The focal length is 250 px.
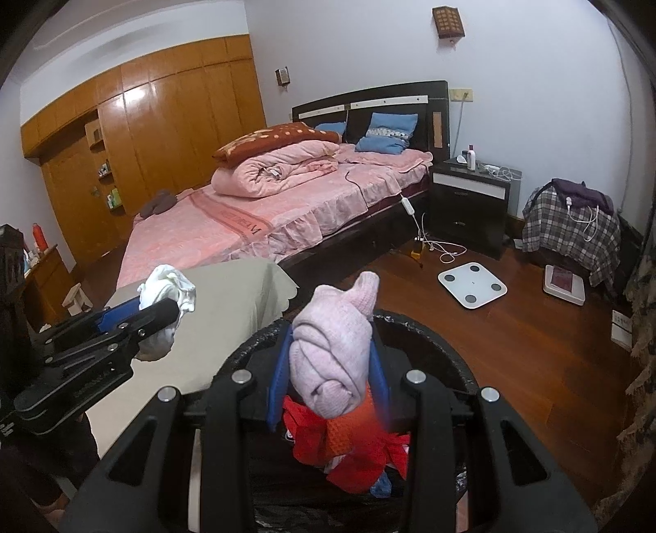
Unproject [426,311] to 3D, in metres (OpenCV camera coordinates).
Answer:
(0.422, 0.187, 1.024)

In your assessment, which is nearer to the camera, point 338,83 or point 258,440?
point 258,440

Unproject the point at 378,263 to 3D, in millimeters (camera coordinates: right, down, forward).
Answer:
(273, -28, 1384)

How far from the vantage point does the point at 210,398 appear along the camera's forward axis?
0.210 feet

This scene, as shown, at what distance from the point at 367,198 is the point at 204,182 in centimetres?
270.9

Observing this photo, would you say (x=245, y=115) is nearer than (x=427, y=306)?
No

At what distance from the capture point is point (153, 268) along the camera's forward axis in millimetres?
823

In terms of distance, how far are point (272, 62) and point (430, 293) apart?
3282 mm

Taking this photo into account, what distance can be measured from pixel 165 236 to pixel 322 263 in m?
0.84

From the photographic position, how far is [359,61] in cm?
157.3

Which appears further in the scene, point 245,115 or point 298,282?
point 245,115

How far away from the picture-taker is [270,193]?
124.3 centimetres

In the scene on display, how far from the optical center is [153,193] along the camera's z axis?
2.58 metres

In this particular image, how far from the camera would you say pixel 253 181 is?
1.19m

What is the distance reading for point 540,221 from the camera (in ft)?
3.08

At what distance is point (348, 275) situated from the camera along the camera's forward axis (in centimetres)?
133.3

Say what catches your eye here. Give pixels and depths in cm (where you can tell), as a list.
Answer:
- dark nightstand (472,205): 119.2 cm
- flat white scale (472,285): 107.4 cm
- plaid cloth (570,226)
- glossy reddish wood floor (513,349): 74.2 cm
- round black bin (431,349): 30.8 cm

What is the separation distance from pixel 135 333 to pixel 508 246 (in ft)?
5.68
